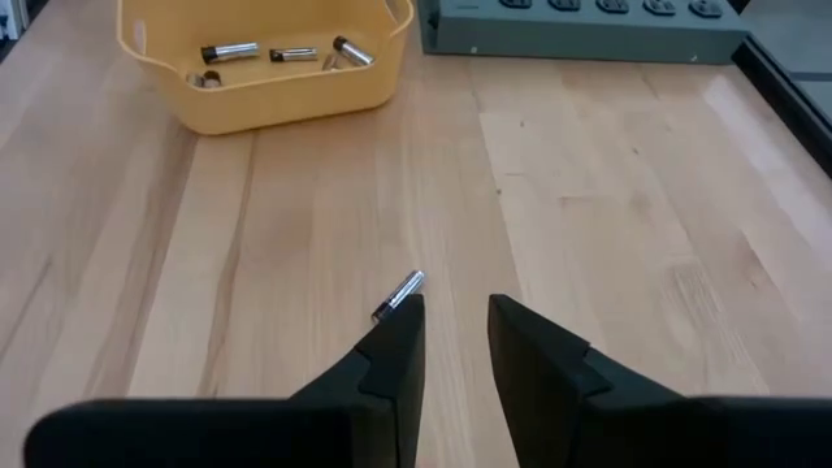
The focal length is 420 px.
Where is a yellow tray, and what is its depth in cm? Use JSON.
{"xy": [273, 92], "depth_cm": 31.3}
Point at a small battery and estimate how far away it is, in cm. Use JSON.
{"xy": [226, 52], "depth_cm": 37.9}
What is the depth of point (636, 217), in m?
0.33
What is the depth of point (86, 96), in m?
0.35
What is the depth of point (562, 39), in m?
0.42
